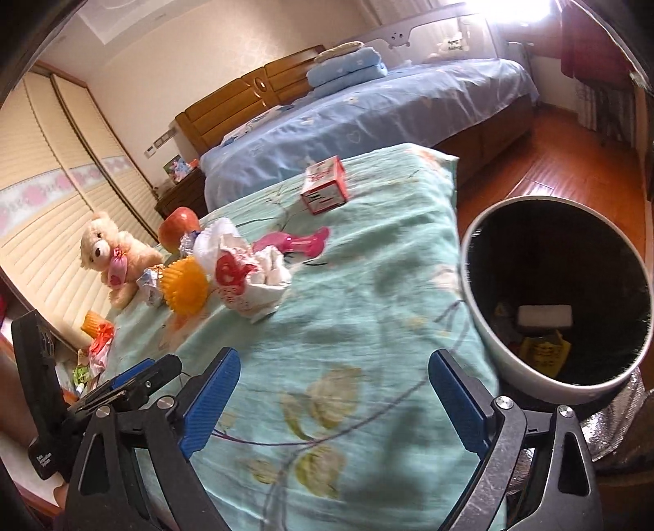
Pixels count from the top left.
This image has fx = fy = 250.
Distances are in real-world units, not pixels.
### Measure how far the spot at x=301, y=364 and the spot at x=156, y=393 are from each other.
My estimate is 18.6 centimetres.

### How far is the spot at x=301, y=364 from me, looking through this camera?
About 16.6 centimetres.

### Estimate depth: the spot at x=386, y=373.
The spot at x=386, y=373 sits about 13.3 centimetres away.

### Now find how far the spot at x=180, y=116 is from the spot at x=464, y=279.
266.2 centimetres

